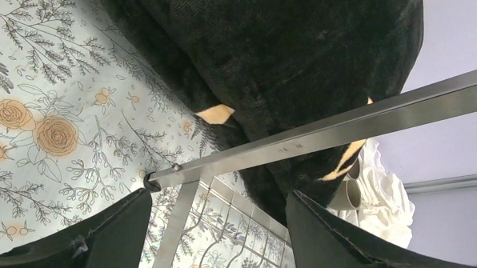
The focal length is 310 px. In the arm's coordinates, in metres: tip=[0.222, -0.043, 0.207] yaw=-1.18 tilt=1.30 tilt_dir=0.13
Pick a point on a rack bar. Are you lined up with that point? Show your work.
Rack bar: pixel (438, 98)
Where the gripper would land if it went straight down: (70, 229)
Offset right in the picture ≈ 0.065 m
Offset up in the picture ≈ 0.045 m
Picture right, in the arm's axes = (cos(yaw), sin(yaw)) = (cos(-1.18), sin(-1.18)) = (0.381, -0.925)
Picture up, in the arm's axes = (-sin(yaw), cos(yaw)) = (0.925, 0.381)
Move = offset right × picture right + offset up × picture up = 0.065 × (0.381, -0.925) + 0.045 × (0.925, 0.381) = (0.066, -0.043) m
Goal = tip + move = (0.222, -0.043) + (0.066, -0.043) = (0.288, -0.086) m
Length of the move = √(0.066² + (-0.043)²) = 0.079 m
Lined up (within 0.02 m)? 0.079 ≥ 0.02, so no
